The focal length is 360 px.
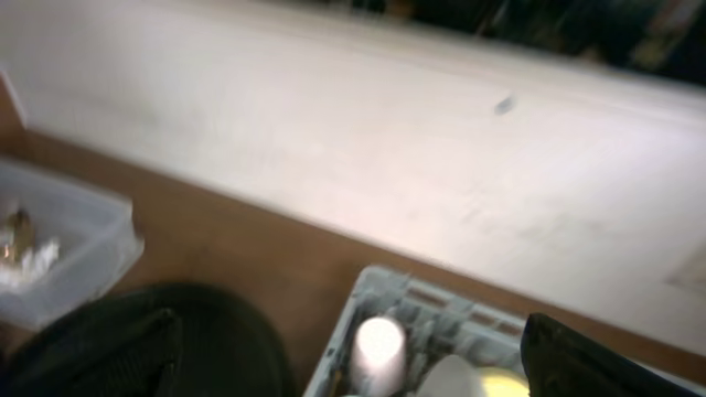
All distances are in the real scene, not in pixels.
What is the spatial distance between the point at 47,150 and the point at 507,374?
3.370 ft

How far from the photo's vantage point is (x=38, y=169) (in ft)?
2.52

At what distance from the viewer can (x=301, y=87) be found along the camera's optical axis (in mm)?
602

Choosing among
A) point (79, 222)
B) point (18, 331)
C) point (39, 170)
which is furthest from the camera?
point (39, 170)

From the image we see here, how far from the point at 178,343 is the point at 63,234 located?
0.70 m

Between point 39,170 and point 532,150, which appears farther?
point 39,170

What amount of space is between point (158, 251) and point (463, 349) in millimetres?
542

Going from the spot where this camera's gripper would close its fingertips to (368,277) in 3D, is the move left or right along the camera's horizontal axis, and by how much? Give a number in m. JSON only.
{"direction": "right", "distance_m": 0.029}

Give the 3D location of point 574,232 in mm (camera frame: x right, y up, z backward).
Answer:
(365, -56, -579)

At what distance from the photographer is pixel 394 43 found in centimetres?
52.3

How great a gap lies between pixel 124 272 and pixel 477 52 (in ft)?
2.13

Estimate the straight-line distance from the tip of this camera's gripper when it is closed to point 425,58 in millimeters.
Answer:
495

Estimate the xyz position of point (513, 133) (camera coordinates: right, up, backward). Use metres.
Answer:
(0.243, 0.094, -0.530)

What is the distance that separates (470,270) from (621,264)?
0.791 ft

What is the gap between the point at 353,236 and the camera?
2.432 feet

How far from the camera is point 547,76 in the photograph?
1.561ft

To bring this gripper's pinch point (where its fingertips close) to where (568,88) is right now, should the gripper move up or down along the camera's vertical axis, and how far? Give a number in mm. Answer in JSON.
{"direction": "up", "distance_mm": 181}

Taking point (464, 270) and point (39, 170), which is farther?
point (39, 170)

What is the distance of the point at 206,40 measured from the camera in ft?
2.01

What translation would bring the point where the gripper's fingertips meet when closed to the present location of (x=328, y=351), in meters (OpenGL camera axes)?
(-0.026, -0.150, -0.334)

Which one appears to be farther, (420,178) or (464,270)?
(464,270)

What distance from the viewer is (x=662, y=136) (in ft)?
1.54

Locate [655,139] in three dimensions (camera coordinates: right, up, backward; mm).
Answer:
(408, 77, -473)

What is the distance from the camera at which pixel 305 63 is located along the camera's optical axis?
57.8cm

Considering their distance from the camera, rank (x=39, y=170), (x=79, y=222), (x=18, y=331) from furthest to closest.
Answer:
1. (x=39, y=170)
2. (x=79, y=222)
3. (x=18, y=331)

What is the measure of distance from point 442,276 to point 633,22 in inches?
18.91

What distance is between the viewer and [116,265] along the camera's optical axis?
0.57m
